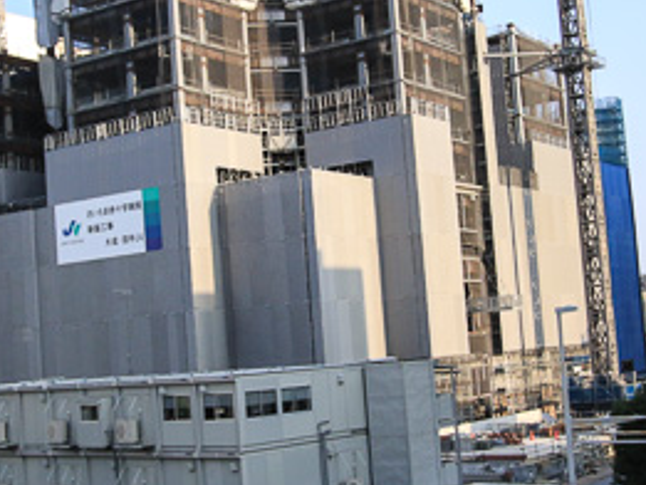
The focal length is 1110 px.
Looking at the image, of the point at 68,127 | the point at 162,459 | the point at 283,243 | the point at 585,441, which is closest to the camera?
the point at 162,459

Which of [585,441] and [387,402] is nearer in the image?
[387,402]

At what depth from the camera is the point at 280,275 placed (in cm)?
6162

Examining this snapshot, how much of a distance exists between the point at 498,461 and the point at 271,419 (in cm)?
1559

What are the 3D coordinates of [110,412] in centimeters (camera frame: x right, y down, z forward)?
(-697, 553, 3599)

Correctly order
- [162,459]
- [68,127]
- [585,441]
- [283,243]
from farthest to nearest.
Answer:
[68,127]
[283,243]
[585,441]
[162,459]

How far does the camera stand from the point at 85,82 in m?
74.1

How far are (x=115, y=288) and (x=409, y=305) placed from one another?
1733 cm

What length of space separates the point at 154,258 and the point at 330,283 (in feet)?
33.1

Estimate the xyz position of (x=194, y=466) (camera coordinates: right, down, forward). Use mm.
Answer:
(-3963, 6857, 33834)

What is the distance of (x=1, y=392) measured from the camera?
129 feet

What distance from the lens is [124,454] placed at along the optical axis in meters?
35.7

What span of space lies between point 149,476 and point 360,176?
3336 cm

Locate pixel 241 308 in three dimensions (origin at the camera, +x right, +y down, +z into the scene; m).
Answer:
(-4.71, 3.74, 63.33)

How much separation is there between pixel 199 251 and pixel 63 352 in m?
11.2

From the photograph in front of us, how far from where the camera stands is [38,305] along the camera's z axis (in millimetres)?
67021

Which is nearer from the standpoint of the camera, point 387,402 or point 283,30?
point 387,402

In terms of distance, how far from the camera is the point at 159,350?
61787mm

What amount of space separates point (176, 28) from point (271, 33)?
11.4 meters

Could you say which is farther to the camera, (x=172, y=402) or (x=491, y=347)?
(x=491, y=347)

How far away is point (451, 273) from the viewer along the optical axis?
222 ft

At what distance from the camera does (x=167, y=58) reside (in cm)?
6882

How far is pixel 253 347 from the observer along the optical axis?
62.9 metres
